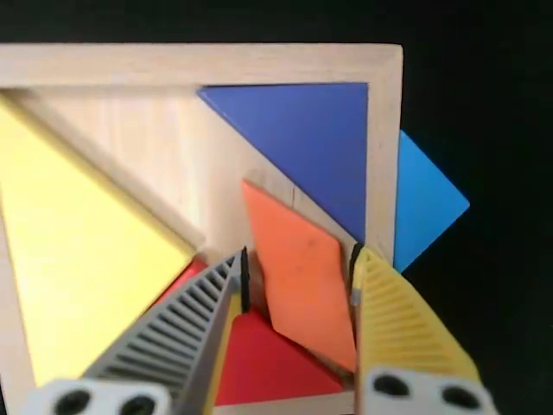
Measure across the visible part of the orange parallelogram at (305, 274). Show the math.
Actual span ≈ 2.8 cm
Opposite edges: (262, 284), (346, 266)
Apparent span = √((346 - 262)² + (284 - 266)²) = 86 px
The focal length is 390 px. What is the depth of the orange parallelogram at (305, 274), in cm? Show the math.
Depth = focal length · actual span / apparent span = 390 · 2.8 / 86 = 12.7 cm
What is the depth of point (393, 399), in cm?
7.2
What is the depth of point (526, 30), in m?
0.120
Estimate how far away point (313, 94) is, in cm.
11.8
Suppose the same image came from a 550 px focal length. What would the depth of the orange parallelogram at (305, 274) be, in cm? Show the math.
Depth = focal length · actual span / apparent span = 550 · 2.8 / 86 = 17.9 cm
